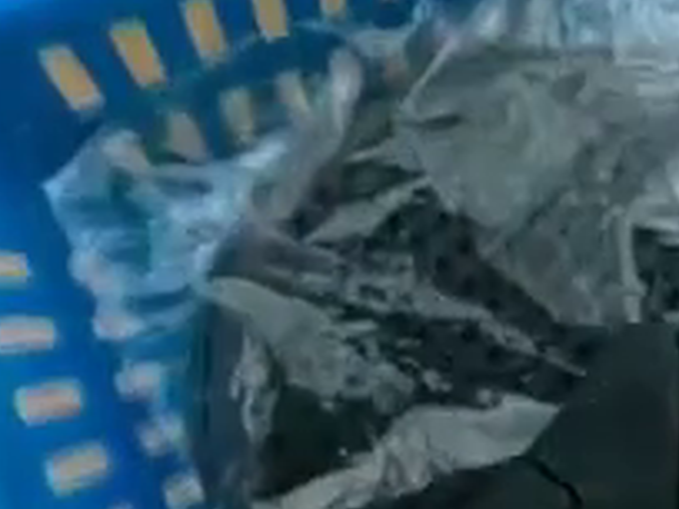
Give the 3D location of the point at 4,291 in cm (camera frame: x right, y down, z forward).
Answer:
(-3.4, 0.4, 12.2)

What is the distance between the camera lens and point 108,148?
137 millimetres

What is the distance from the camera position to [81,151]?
0.14 metres

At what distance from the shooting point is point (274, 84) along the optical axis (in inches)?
5.45

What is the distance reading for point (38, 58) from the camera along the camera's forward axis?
117 millimetres

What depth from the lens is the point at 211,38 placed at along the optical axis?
0.12 meters

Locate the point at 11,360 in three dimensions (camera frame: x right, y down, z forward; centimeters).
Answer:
(-3.2, 1.0, 11.7)

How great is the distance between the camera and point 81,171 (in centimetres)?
13.8

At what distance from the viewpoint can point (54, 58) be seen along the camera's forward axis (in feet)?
0.39

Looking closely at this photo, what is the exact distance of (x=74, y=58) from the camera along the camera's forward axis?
0.12 metres

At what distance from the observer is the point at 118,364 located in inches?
5.43
